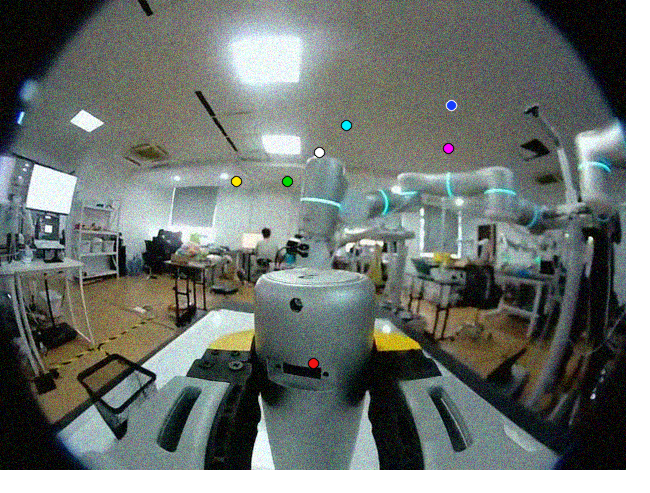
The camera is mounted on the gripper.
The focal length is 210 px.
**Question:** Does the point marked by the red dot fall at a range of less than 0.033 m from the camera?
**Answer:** No

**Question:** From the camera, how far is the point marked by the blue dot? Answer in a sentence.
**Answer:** Its depth is about 1.59 m.

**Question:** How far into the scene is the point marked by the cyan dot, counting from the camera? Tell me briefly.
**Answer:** Somewhere near 2.50 m.

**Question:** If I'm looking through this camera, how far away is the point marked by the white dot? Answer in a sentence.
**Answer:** Its depth is about 3.43 m.

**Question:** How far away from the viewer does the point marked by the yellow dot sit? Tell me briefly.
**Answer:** 4.66 m.

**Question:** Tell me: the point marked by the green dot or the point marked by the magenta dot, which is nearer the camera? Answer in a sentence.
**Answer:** The point marked by the magenta dot is closest.

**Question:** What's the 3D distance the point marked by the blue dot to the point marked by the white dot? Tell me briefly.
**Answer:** About 2.36 m, straight-line.

